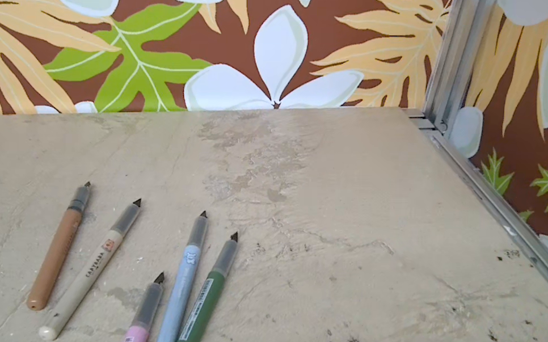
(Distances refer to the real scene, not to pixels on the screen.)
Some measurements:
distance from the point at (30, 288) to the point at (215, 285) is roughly 12.1 cm
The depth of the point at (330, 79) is 50.0 cm.
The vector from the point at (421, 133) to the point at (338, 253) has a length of 22.2 cm.
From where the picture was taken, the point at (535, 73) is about 38.5 cm away.
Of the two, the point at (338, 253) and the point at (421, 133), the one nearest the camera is the point at (338, 253).
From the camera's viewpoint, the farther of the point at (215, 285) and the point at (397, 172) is the point at (397, 172).
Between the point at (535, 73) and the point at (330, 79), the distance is 22.1 cm.
